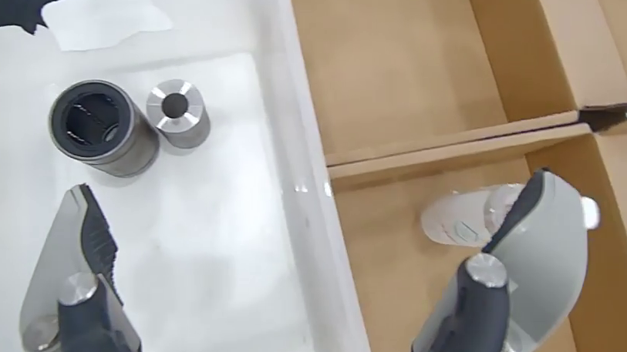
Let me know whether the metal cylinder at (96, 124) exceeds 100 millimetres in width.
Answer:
no
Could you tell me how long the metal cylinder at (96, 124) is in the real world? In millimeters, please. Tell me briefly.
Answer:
Around 73 millimetres, longest side.
